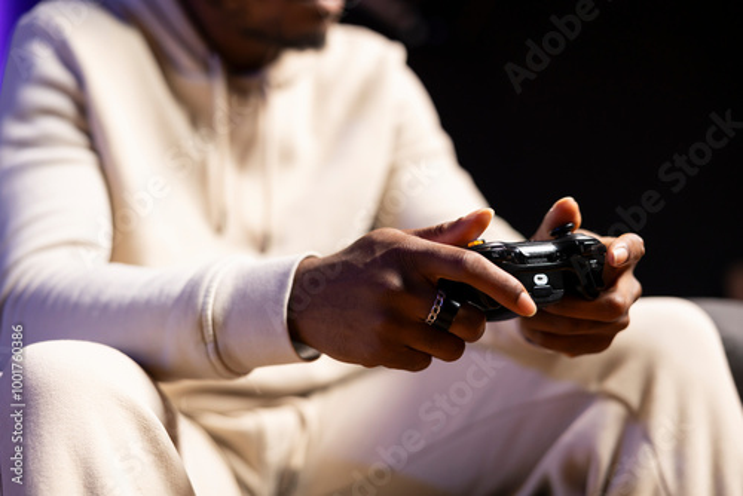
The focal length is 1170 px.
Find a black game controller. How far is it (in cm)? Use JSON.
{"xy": [538, 271], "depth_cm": 89.3}
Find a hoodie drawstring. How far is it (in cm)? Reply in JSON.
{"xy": [219, 147], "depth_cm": 123.2}
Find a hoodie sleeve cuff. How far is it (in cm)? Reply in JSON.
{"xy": [253, 315], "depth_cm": 89.8}
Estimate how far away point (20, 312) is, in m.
1.002
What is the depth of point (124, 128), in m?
1.157
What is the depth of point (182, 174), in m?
1.201
